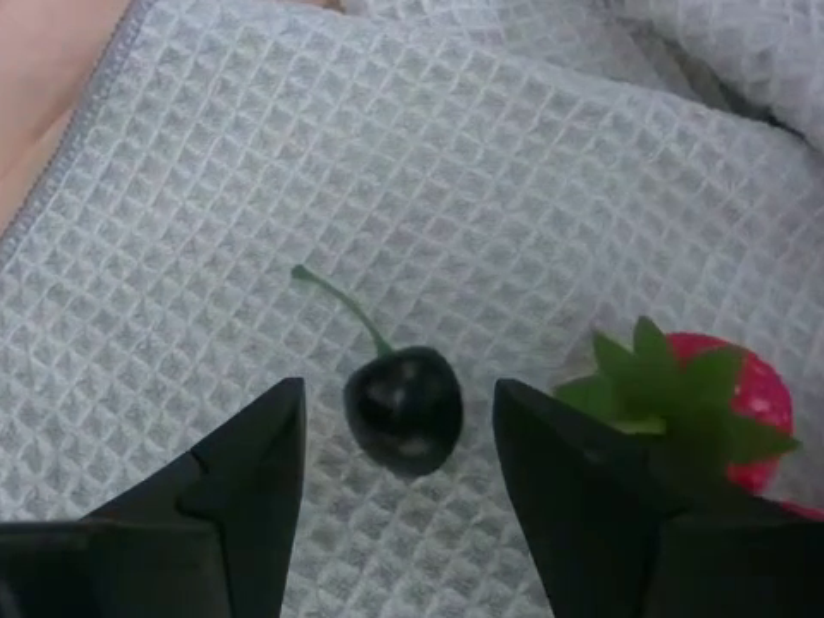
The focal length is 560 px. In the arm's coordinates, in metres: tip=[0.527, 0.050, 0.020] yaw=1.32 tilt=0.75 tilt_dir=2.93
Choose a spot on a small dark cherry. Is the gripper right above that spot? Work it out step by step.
Small dark cherry: pixel (402, 409)
Where the gripper would land: (413, 403)
Error right in the image ~ -0.002 m
Error up in the image ~ -0.001 m
Image right, in the arm's axes = (cos(yaw), sin(yaw)) = (cos(1.32), sin(1.32)) = (0.248, 0.969)
Image up, in the arm's axes = (-sin(yaw), cos(yaw)) = (-0.969, 0.248)
Move = error right * image right + error up * image up = -0.002 * (0.248, 0.969) + (-0.001) * (-0.969, 0.248) = (0.000, -0.002) m
Goal = tip + move = (0.527, 0.050) + (0.000, -0.002) = (0.527, 0.048) m
Length of the move = sqrt(0.000**2 + (-0.002)**2) = 0.002 m
Lined up (within 0.02 m)? 0.002 < 0.02, so yes
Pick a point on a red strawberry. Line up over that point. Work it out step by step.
Red strawberry: pixel (718, 404)
Where the gripper would land: (413, 403)
Error right in the image ~ 0.054 m
Error up in the image ~ -0.003 m
Image right, in the arm's axes = (cos(yaw), sin(yaw)) = (cos(1.32), sin(1.32)) = (0.248, 0.969)
Image up, in the arm's axes = (-sin(yaw), cos(yaw)) = (-0.969, 0.248)
Move = error right * image right + error up * image up = 0.054 * (0.248, 0.969) + (-0.003) * (-0.969, 0.248) = (0.016, 0.052) m
Goal = tip + move = (0.527, 0.050) + (0.016, 0.052) = (0.543, 0.102) m
Length of the move = sqrt(0.016**2 + 0.052**2) = 0.054 m
Lined up to begin with (within 0.02 m)? 0.054 >= 0.02, so no
